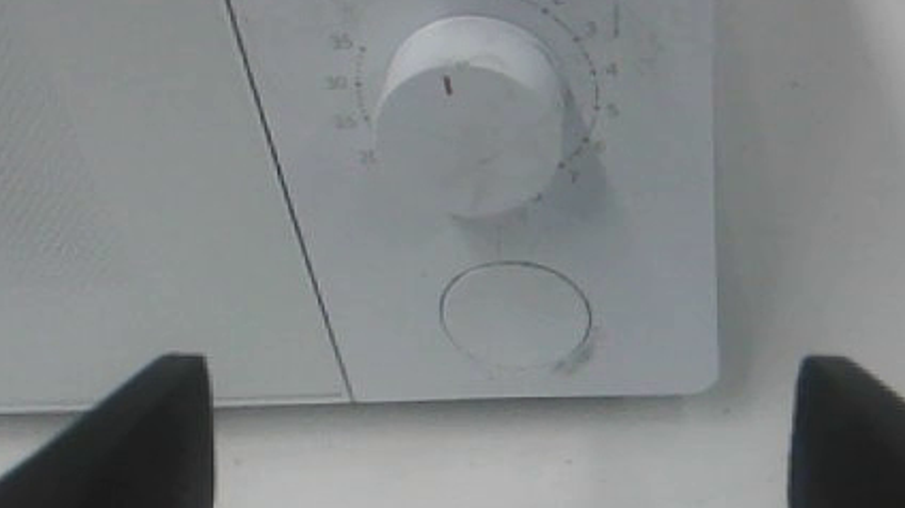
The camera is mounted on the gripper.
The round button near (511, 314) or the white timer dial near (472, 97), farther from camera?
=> round button
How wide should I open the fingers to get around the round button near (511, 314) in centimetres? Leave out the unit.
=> 3.5
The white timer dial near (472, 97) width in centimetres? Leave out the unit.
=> 3.5
